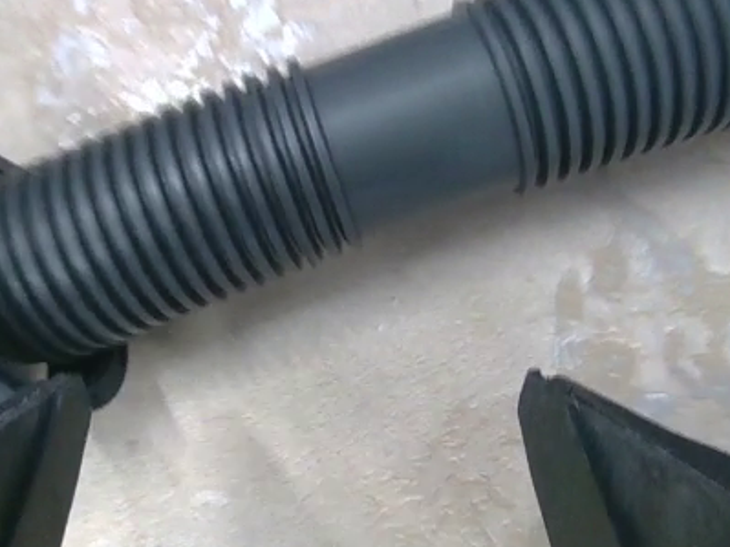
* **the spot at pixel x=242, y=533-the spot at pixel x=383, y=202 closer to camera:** the spot at pixel x=383, y=202
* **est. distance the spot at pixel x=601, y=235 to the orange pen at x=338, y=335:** not in this picture
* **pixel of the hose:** x=255, y=169
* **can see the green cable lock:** no
